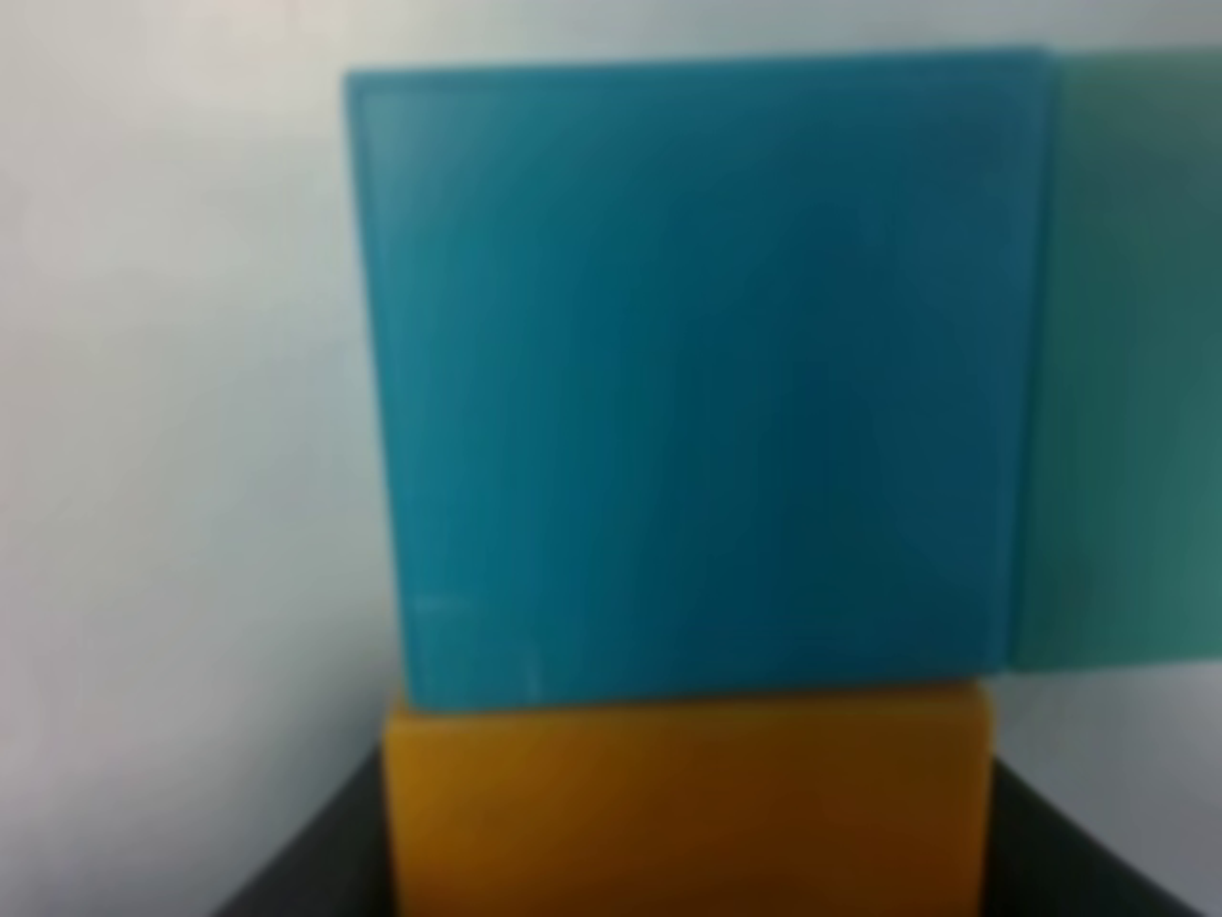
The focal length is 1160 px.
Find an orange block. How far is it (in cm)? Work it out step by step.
Pixel: (688, 812)
Opposite edges: (388, 798), (988, 798)
Span in the image = 988 − 388 = 600 px
Real span ≈ 4.5 cm
Depth = focal length × real span / span in the image = 1160 × 4.5 / 600 = 8.7 cm
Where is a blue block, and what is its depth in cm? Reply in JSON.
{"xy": [699, 381], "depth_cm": 8.0}
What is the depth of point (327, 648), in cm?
11.8
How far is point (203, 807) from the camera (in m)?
0.121
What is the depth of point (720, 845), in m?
0.090
